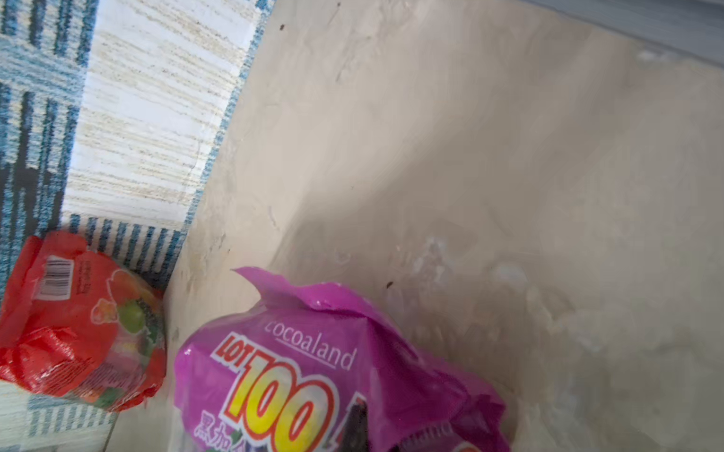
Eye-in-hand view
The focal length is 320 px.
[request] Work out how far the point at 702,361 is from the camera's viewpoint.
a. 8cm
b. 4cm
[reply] a
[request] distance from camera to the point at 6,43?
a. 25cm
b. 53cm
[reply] a
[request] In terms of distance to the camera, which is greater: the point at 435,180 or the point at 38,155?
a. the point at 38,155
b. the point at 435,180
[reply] a
